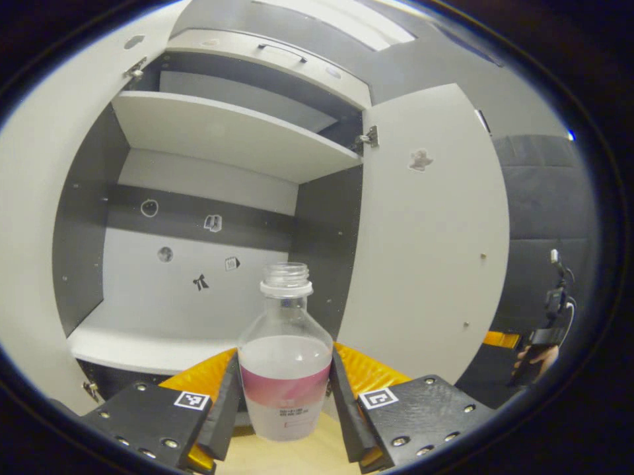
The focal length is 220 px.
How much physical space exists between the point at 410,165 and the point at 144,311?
66.8 cm

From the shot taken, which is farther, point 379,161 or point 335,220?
point 335,220

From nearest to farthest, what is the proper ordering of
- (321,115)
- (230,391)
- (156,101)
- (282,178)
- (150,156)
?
1. (230,391)
2. (156,101)
3. (150,156)
4. (321,115)
5. (282,178)

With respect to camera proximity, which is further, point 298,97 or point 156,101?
point 298,97

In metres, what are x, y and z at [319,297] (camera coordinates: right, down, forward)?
(0.009, 0.153, 0.455)

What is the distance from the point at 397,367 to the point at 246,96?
0.69m

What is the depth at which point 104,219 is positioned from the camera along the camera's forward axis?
277 mm

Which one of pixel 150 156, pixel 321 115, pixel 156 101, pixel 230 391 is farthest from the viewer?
pixel 321 115

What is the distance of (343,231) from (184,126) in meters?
0.40

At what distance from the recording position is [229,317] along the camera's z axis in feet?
1.61

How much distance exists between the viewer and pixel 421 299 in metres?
0.27

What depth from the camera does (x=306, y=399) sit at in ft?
0.32

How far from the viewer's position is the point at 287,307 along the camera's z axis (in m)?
0.11

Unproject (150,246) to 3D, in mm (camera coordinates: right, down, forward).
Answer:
(-376, 22, 373)

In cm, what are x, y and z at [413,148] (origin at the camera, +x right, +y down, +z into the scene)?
(18.0, -17.7, 32.2)

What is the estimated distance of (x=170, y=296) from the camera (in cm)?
39.9

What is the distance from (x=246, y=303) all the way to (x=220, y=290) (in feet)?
0.28

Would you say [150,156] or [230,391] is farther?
[150,156]

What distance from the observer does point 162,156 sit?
0.38 m

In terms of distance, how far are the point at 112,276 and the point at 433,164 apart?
70.2 centimetres

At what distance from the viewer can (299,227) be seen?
57.9cm

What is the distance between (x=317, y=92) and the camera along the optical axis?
1.229 ft

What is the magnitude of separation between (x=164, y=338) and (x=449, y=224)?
520mm
